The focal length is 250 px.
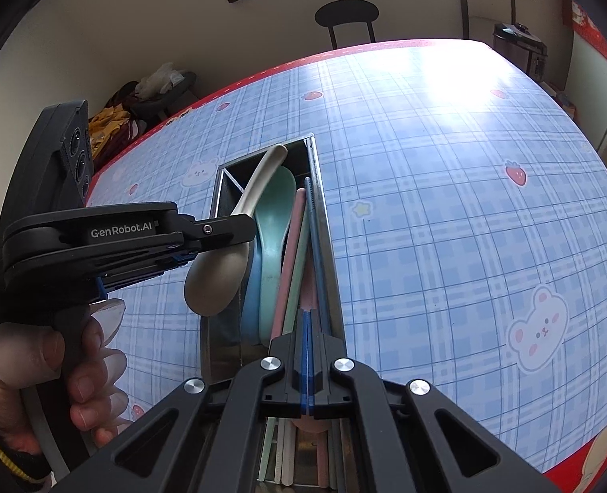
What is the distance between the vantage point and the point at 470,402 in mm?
107

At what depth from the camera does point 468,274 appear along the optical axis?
145 mm

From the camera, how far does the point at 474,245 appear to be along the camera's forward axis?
15.1 cm

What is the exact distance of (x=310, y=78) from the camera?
0.326 meters

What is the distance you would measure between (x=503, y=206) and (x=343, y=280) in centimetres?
15.3

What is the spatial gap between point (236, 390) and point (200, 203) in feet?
0.810

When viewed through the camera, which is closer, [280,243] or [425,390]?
[425,390]

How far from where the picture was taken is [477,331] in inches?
4.98

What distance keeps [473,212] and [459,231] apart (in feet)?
0.076

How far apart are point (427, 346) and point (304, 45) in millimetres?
1204

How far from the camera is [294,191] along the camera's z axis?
0.202 metres

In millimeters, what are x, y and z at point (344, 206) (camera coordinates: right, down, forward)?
(35, -34, 203)

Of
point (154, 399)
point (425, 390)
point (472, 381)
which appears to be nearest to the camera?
point (425, 390)

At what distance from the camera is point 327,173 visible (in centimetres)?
22.4

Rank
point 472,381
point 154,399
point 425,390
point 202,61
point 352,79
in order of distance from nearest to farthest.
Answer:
point 425,390 → point 472,381 → point 154,399 → point 352,79 → point 202,61

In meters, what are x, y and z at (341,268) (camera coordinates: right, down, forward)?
(0.028, 0.017, 0.180)

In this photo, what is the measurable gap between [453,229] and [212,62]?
48.99 inches

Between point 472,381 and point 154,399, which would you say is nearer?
point 472,381

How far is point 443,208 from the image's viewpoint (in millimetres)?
172

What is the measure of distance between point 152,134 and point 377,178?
553 mm

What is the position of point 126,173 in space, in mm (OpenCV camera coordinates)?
(-400, -168, 429)

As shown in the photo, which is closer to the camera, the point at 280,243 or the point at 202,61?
the point at 280,243

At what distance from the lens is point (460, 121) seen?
0.201 meters
